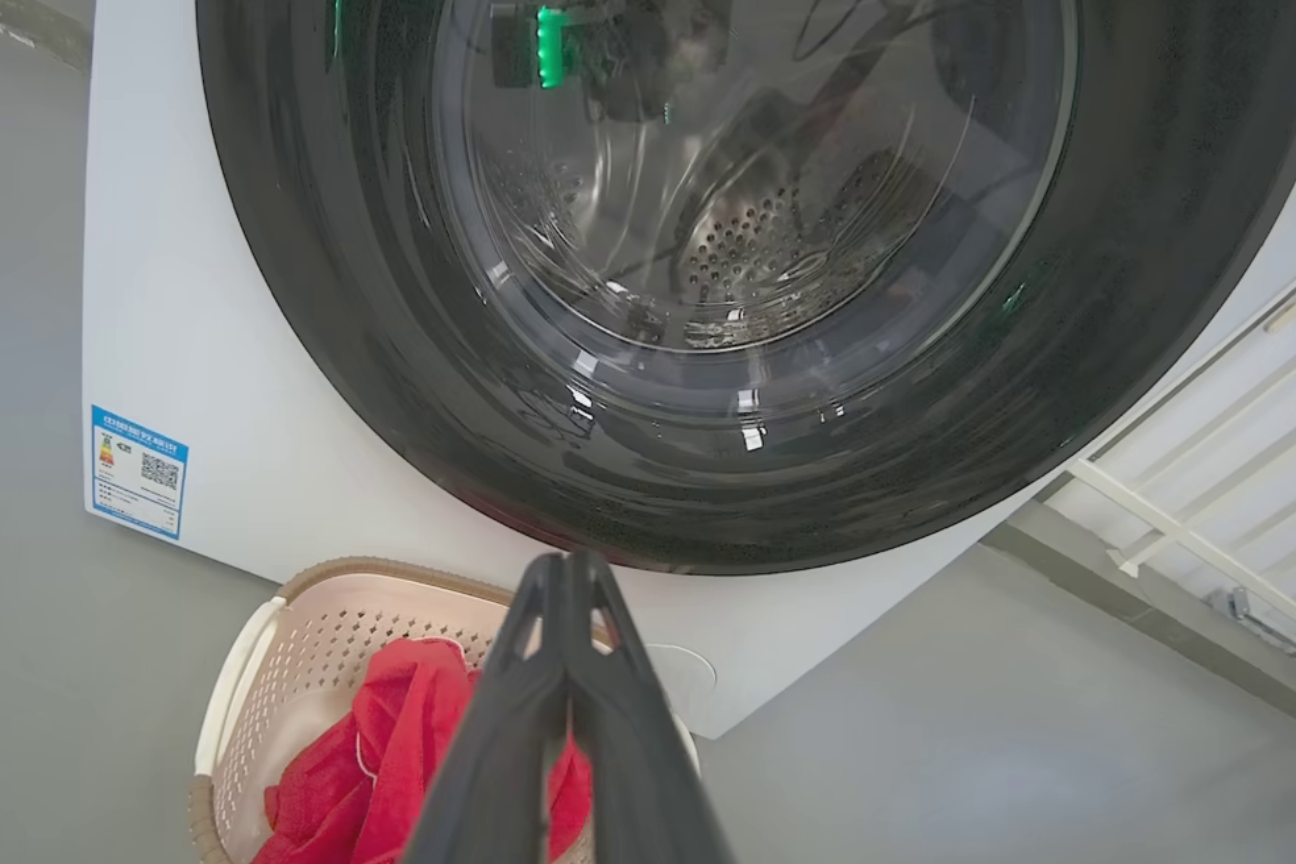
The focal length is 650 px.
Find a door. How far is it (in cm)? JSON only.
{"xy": [1129, 323], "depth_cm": 29.8}
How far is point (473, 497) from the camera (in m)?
0.40
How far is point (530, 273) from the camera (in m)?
0.37
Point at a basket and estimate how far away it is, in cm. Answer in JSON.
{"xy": [244, 681], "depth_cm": 34.4}
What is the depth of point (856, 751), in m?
0.73
